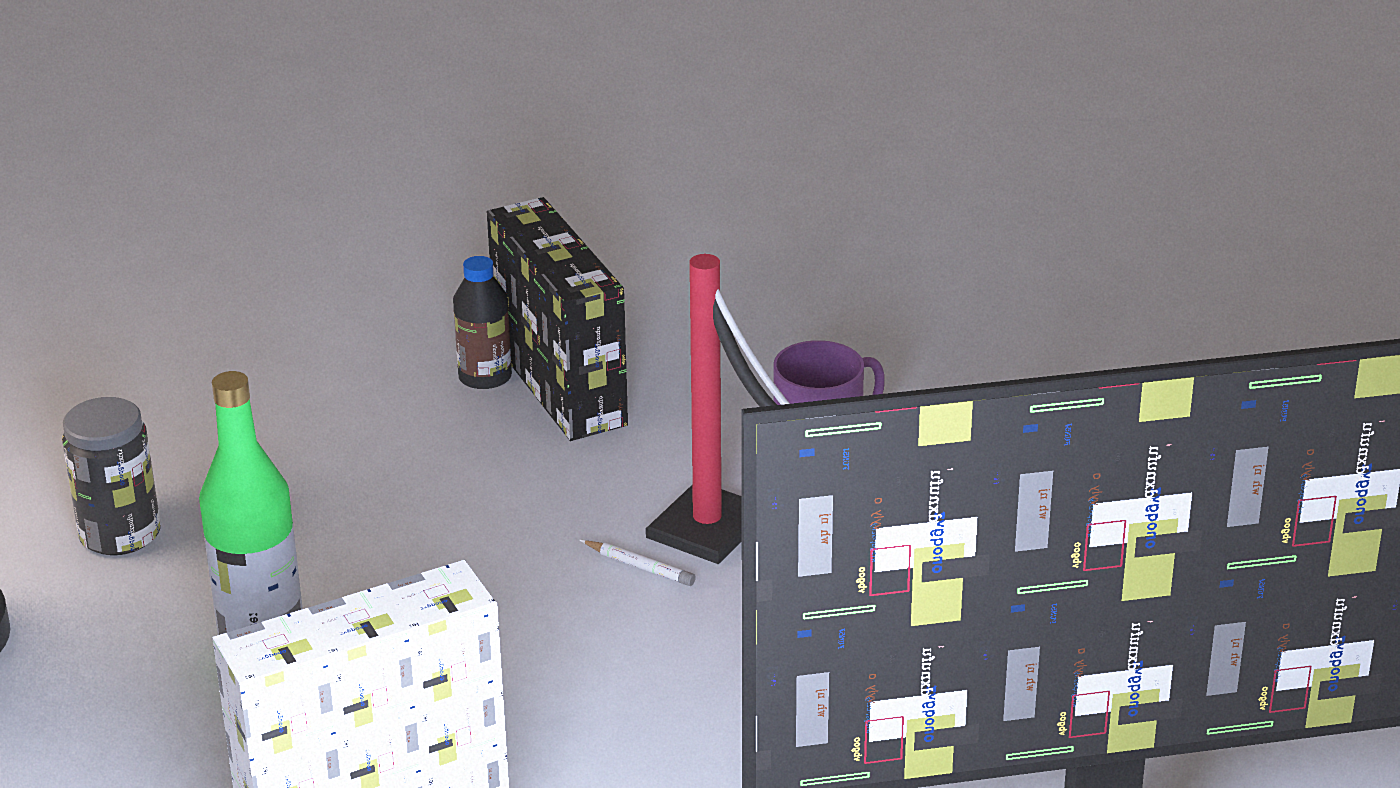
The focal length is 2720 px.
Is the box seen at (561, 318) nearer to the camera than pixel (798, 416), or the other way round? pixel (798, 416)
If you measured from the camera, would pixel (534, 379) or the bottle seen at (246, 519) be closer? bottle seen at (246, 519)
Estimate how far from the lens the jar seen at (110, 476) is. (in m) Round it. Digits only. 2.5
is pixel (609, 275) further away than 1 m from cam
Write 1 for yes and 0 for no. 1
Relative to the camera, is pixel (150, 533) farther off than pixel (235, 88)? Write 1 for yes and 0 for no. 0
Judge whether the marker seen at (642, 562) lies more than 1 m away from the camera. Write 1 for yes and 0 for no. 1
